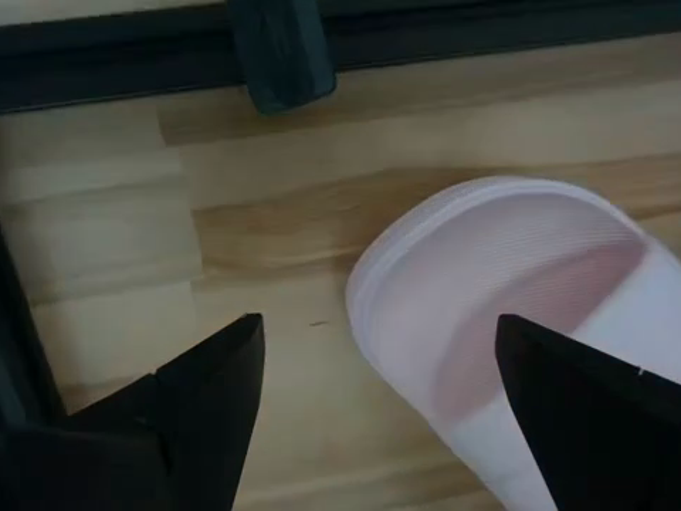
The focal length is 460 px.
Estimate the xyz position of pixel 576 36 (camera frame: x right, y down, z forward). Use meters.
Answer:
(0.074, -0.069, 0.144)

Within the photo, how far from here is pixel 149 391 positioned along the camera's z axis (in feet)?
0.224

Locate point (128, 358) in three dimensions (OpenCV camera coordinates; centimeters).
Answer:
(-7.6, 3.7, 16.4)

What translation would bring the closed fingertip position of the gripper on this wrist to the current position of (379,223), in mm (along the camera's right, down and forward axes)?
(3, -31, 51)

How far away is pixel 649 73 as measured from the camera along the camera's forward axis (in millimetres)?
159

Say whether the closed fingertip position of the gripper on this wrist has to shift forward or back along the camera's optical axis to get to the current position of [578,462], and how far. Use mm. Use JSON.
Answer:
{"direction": "back", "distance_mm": 34}

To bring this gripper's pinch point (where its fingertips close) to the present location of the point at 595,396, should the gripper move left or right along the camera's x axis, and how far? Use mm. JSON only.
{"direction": "right", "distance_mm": 29}

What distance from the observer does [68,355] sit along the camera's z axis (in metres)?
0.160

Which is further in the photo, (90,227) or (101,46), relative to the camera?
(90,227)

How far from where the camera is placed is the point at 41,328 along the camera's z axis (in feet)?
0.514

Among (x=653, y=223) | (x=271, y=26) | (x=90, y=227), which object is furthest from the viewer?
(x=653, y=223)

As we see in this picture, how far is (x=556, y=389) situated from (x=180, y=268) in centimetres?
12.2

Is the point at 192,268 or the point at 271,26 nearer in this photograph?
the point at 271,26

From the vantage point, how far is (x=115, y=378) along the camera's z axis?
16.5cm

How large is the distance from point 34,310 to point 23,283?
10 mm

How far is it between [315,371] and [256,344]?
0.269 ft

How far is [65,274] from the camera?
6.03 inches

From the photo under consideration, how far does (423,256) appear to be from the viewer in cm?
15.4

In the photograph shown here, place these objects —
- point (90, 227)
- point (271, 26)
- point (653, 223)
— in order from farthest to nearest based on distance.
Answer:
point (653, 223) → point (90, 227) → point (271, 26)

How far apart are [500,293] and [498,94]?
0.068m

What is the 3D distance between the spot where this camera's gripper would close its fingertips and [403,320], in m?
0.051

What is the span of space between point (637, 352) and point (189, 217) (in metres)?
0.149

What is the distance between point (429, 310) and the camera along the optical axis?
0.160 metres

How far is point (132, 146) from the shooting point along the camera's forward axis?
0.475ft

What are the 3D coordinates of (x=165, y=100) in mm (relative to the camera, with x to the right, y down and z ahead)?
(-54, -48, 142)

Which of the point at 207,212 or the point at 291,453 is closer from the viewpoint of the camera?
the point at 207,212

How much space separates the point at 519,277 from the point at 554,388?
3.25 inches
